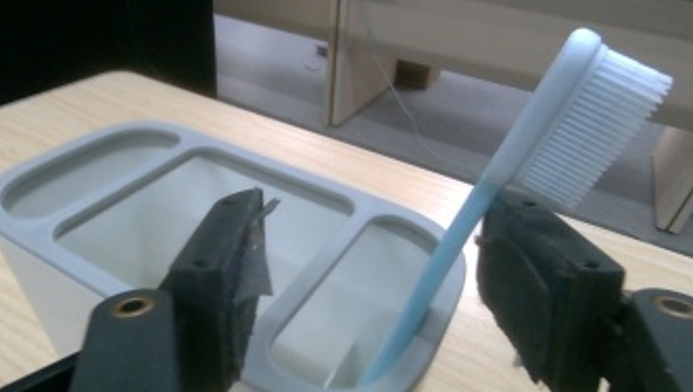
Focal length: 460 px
[request] What's the depth of point 109,101 in this frame?
A) 73 centimetres
B) 121 centimetres
C) 27 centimetres
D) 44 centimetres
[reply] D
[request] distance from camera to point 357,19?
A) 102 centimetres
B) 71 centimetres
C) 146 centimetres
D) 49 centimetres
[reply] C
[request] Which sits in front relative to the camera, point 383,5 or point 378,219?
A) point 383,5
B) point 378,219
[reply] B
[request] From this vantage point, how far off is point 664,30?
A) 73 centimetres
B) 168 centimetres
C) 110 centimetres
D) 255 centimetres
[reply] C
[request] Need depth of point 666,111 from the camera.
A) 120 centimetres
B) 61 centimetres
[reply] A
[request] distance from camera to point 220,40?
A) 122 centimetres
B) 172 centimetres
C) 86 centimetres
D) 244 centimetres
[reply] D
[request] I'm wondering how far point 220,40 is from point 357,19.
A) 274 centimetres
B) 125 centimetres
[reply] B
